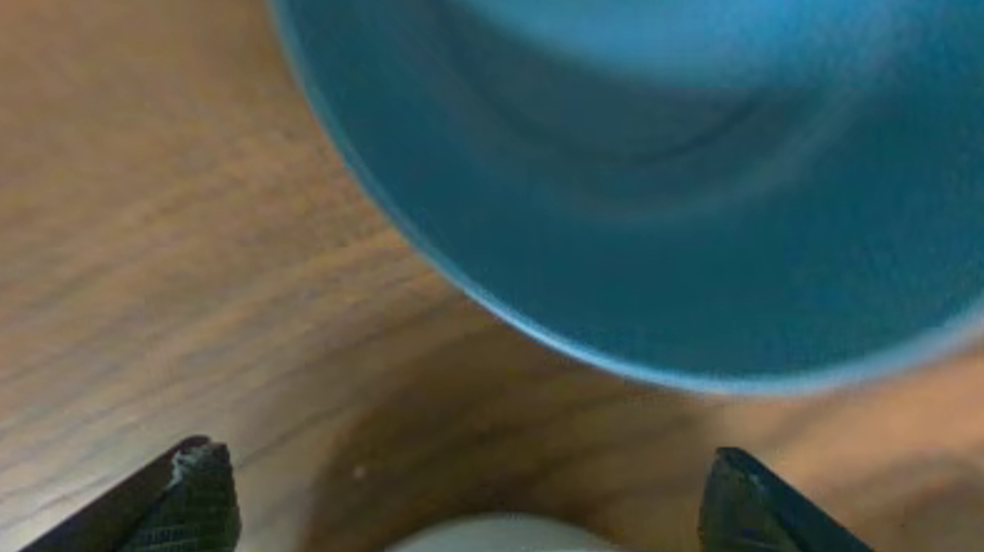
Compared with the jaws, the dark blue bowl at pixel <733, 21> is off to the right.
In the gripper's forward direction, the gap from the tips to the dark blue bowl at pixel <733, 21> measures 12 centimetres.
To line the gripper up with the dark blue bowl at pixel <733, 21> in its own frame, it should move 6 centimetres to the right and 3 centimetres up.
